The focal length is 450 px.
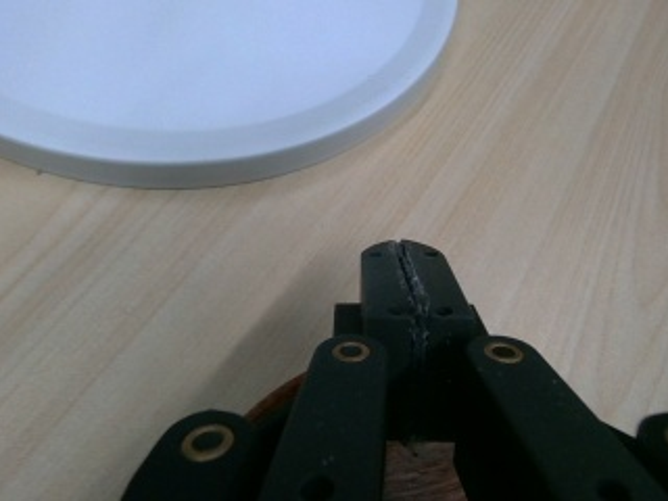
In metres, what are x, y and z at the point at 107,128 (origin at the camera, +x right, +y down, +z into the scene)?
(-0.062, -0.033, 0.127)

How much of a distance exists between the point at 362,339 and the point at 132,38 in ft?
0.402

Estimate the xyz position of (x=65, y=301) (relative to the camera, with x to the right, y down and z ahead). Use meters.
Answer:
(-0.068, 0.013, 0.118)

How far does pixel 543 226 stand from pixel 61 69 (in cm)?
15.5

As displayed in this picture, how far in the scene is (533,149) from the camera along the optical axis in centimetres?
16.1

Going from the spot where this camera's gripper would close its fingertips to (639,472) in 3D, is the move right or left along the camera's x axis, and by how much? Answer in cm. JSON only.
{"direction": "right", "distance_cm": 1.7}

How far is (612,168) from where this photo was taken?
164mm

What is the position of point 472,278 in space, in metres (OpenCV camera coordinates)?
(0.043, 0.009, 0.137)

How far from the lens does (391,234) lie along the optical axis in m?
0.139

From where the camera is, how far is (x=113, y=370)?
0.113 meters

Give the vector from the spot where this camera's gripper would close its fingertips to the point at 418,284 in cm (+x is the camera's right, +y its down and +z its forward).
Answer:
(0.0, -0.1, -2.6)

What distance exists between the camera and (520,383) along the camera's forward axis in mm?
64

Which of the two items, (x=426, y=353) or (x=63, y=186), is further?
(x=63, y=186)

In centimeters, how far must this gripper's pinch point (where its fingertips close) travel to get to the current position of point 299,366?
3.5

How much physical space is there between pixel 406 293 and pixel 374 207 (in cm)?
6.1

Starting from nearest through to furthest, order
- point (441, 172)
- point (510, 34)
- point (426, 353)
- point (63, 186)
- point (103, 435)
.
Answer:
point (426, 353) < point (103, 435) < point (63, 186) < point (441, 172) < point (510, 34)

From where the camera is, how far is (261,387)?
11.7cm

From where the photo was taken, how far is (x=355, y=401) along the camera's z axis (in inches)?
2.38

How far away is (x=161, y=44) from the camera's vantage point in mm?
142

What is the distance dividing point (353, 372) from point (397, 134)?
0.107 metres

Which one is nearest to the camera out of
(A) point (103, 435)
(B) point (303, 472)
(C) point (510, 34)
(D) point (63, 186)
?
(B) point (303, 472)

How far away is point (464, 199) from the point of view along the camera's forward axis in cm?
14.8

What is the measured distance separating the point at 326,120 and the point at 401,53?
0.042 metres

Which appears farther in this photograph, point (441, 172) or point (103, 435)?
point (441, 172)

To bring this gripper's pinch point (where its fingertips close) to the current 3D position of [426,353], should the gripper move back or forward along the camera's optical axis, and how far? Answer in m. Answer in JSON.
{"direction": "back", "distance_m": 0.034}

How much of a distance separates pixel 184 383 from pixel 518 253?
106 mm
